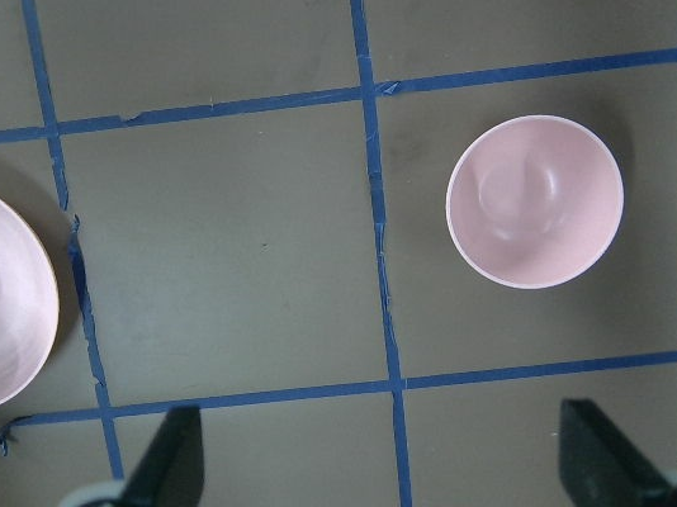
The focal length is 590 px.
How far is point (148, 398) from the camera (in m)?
0.49
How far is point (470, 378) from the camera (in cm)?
47.8
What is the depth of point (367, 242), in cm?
45.9
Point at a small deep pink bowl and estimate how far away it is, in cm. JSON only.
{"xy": [535, 193], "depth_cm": 44.7}
